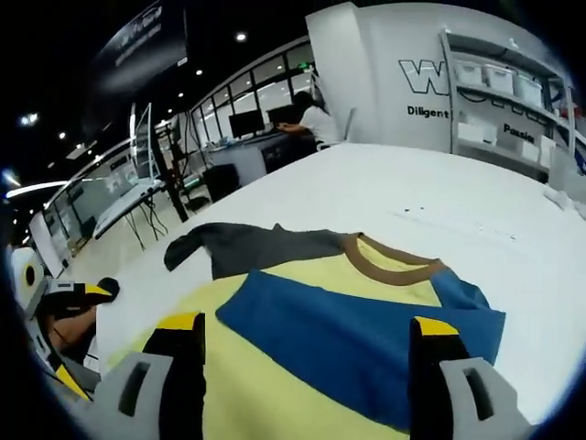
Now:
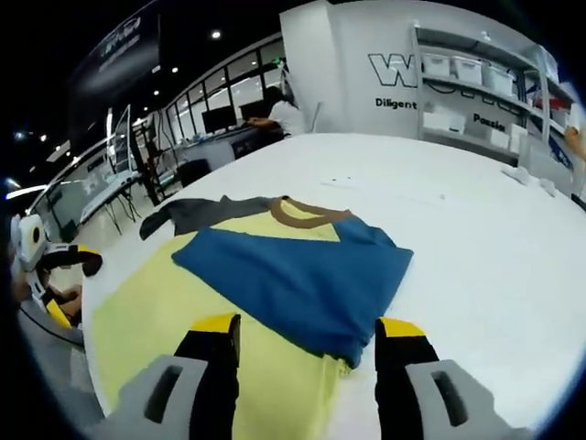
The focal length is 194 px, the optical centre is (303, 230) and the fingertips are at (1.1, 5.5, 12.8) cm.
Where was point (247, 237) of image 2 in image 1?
[324, 295]
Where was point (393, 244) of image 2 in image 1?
[487, 304]
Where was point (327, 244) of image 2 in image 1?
[429, 311]
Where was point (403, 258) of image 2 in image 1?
[498, 324]
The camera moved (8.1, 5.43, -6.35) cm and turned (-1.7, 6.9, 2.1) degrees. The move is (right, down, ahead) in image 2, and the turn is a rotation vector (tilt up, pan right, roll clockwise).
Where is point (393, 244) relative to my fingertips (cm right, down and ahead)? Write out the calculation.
Same point in image 1: (487, 304)
Lens distortion: too large to triangulate
Estimated depth: about 21.6 cm
Right of the camera: about 10.8 cm
Down from the camera: about 1.7 cm
Offset = (right, down, depth) - fingertips = (10.8, 1.7, 21.6) - (1.1, 5.5, 12.8) = (9.7, -3.8, 8.8) cm
Would the fingertips close on that exact spot? no
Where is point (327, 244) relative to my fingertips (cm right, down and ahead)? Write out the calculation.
Same point in image 1: (429, 311)
Lens distortion: too large to triangulate
Estimated depth: about 23.2 cm
Right of the camera = (x - centre x) * depth / focal length = (327 - 303) * 23.2 / 194 = 2.9 cm
Down from the camera = (y - centre y) * depth / focal length = (244 - 230) * 23.2 / 194 = 1.7 cm
Offset = (right, down, depth) - fingertips = (2.9, 1.7, 23.2) - (1.1, 5.5, 12.8) = (1.8, -3.8, 10.4) cm
Would the fingertips close on that exact spot? no
